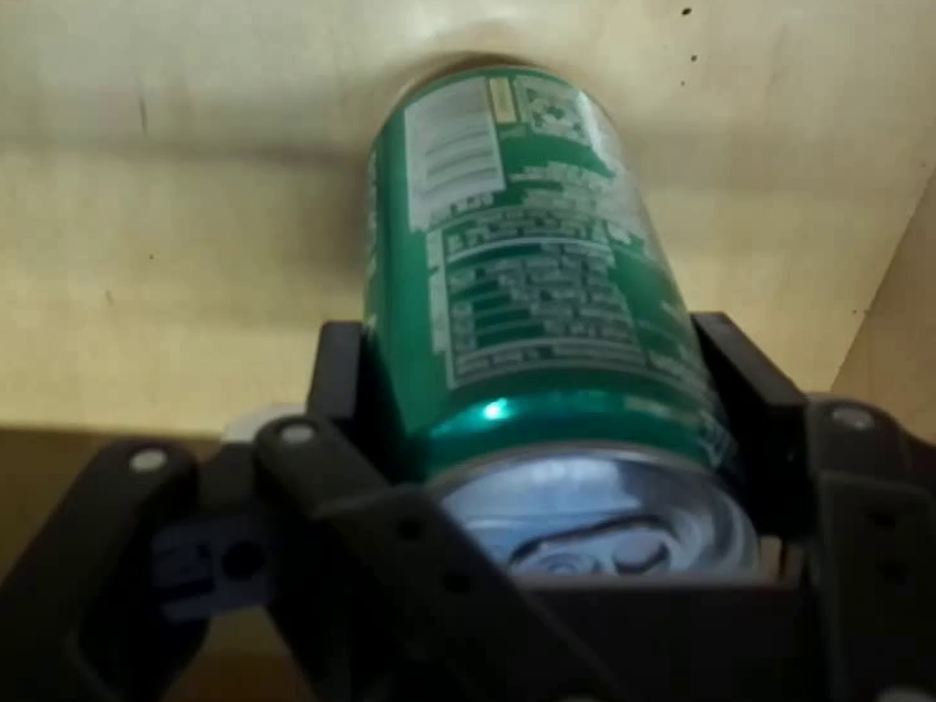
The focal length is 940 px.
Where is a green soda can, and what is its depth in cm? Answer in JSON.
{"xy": [562, 437], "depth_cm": 11.8}
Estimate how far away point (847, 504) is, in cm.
10.0
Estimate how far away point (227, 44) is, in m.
0.193
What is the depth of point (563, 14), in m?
0.187
